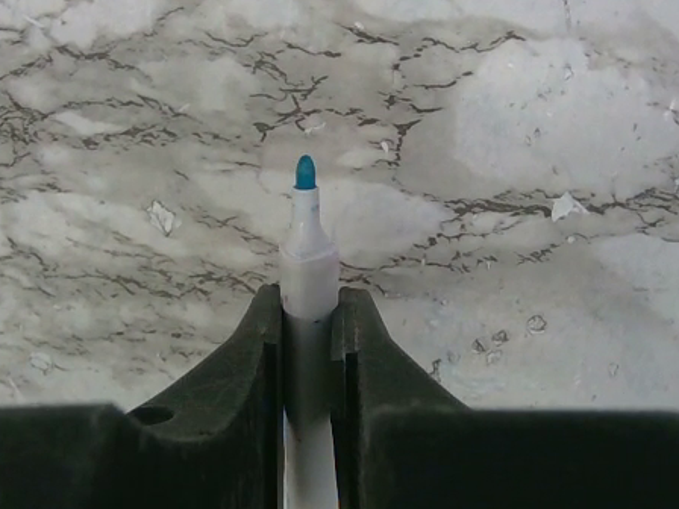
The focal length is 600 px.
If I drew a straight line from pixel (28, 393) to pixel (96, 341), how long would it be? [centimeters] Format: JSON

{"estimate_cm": 3.3}

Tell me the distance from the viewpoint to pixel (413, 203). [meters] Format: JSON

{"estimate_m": 0.179}

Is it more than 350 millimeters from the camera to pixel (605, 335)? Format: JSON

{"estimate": false}

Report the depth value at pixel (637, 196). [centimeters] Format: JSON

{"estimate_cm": 17.3}

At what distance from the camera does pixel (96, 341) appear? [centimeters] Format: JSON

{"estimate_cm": 20.1}

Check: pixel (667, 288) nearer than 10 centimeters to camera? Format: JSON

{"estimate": false}

